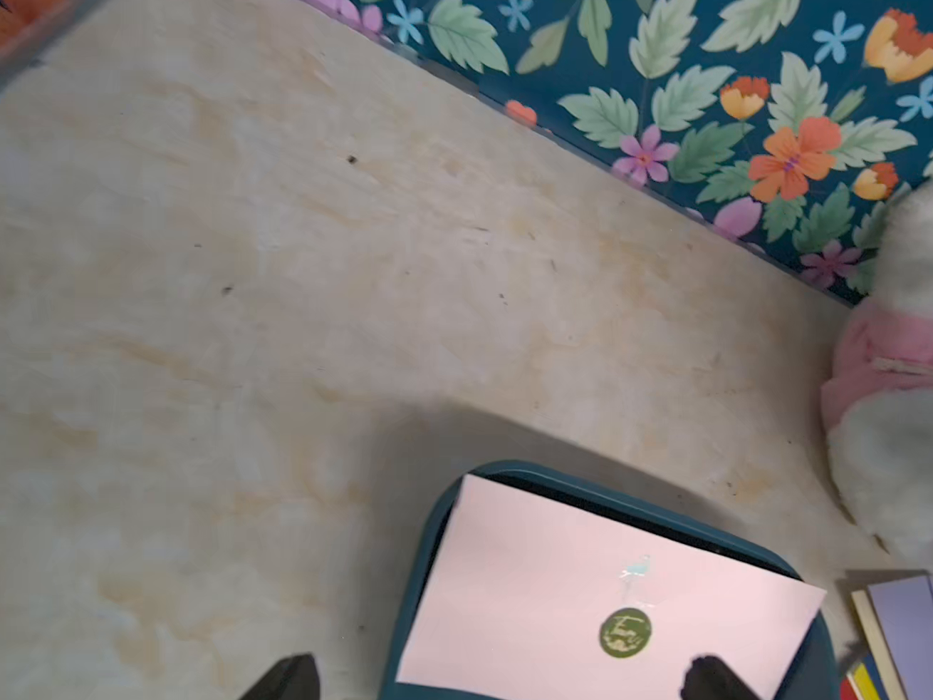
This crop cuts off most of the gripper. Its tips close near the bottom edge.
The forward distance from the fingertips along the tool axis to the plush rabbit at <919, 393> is 25 cm.
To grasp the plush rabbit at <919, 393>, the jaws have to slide right.
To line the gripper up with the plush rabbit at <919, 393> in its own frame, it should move 30 cm right and 6 cm down.
